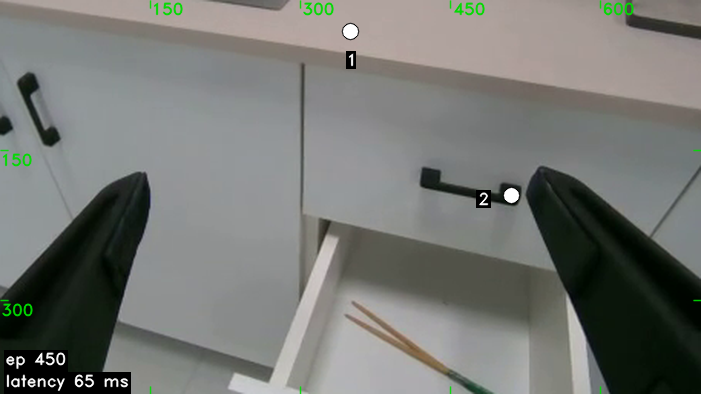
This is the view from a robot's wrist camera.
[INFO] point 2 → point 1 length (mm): 232
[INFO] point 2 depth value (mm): 535
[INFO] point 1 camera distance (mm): 503
